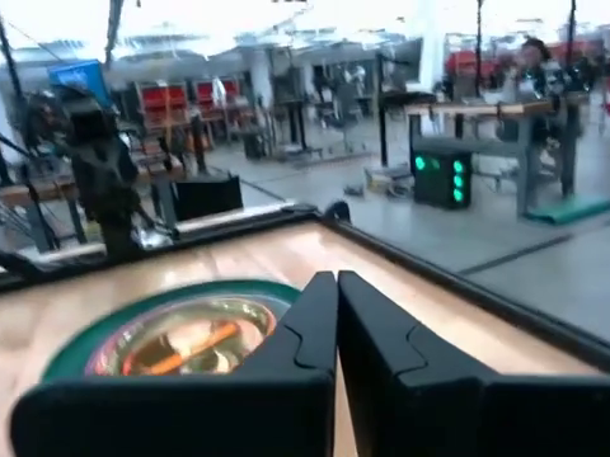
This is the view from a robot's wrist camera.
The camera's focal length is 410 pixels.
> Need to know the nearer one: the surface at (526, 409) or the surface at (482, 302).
The surface at (526, 409)
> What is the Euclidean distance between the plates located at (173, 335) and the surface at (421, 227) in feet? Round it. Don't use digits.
Ten feet
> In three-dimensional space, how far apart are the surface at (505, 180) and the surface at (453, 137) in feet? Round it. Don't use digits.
Two feet
